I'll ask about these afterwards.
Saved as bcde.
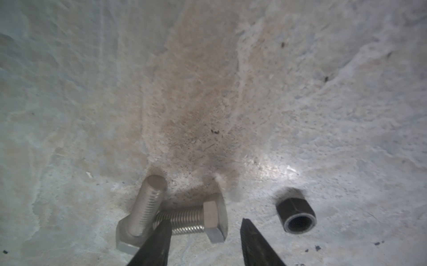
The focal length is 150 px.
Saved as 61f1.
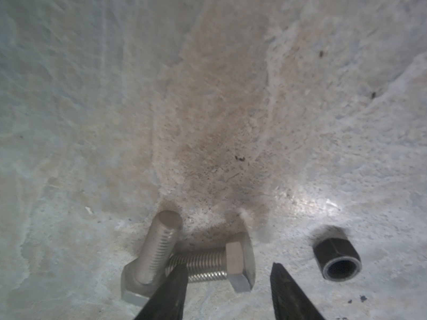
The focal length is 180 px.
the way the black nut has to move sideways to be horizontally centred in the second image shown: left.
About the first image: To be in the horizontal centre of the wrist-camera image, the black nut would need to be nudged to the left.
